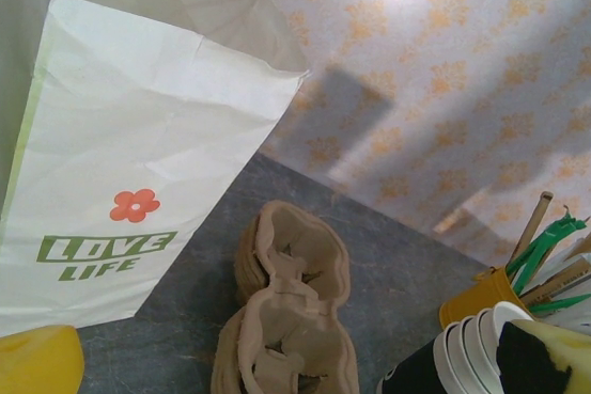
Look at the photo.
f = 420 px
Which is nearer to the fingers' tips: the white paper bag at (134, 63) or the brown pulp cup carrier at (295, 349)?
[1] the white paper bag [2] the brown pulp cup carrier
=> [1] the white paper bag
